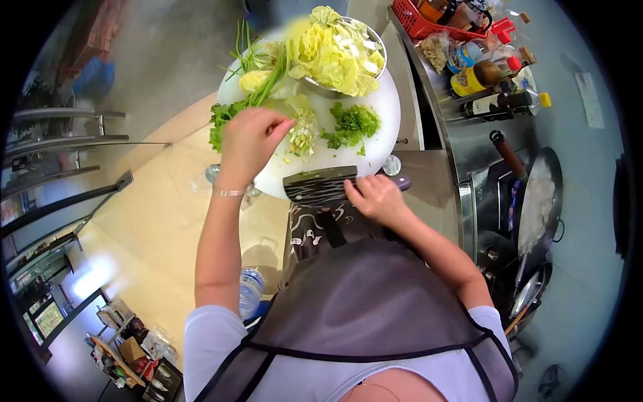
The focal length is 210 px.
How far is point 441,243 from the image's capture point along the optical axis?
319 millimetres

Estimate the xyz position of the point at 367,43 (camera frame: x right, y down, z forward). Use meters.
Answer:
(0.096, -0.298, 0.281)

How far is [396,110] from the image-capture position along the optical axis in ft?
1.320

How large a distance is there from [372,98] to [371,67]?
114 mm

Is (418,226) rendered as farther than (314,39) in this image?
Yes

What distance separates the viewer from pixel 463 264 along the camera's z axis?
289 millimetres

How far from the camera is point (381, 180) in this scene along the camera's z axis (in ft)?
1.113

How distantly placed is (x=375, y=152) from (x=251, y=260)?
1.199 meters

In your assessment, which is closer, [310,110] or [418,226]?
[418,226]

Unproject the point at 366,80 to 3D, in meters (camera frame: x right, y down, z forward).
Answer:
(0.084, -0.205, 0.283)

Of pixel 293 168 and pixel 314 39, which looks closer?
pixel 314 39

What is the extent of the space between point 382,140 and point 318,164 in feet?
0.500

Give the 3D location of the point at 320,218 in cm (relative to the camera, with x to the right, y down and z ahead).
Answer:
(1.3, 3.0, 51.1)

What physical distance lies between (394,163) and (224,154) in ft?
1.275

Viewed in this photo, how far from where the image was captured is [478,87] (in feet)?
1.028

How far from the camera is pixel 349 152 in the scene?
17.03 inches

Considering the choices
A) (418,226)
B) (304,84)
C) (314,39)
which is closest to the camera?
(314,39)

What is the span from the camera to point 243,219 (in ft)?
3.971

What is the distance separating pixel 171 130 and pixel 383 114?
4.327 ft

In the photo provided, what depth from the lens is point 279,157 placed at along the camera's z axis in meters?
0.425

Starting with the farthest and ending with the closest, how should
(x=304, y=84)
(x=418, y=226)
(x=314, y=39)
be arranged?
(x=304, y=84)
(x=418, y=226)
(x=314, y=39)

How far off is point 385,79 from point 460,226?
1.544 feet

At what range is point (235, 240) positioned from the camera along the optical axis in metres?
0.302
